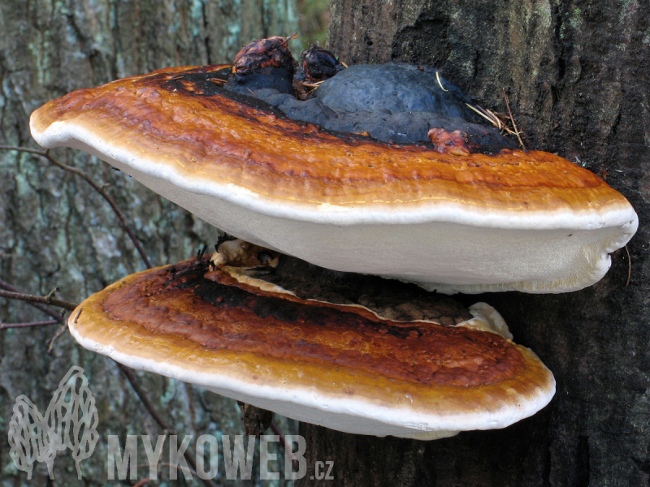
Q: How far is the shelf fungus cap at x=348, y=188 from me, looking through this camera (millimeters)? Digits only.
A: 179
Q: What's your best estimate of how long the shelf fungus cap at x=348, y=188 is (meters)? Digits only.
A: 0.181
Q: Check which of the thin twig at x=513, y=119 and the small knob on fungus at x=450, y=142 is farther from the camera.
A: thin twig
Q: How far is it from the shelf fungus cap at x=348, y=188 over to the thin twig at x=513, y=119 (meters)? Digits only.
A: 0.109
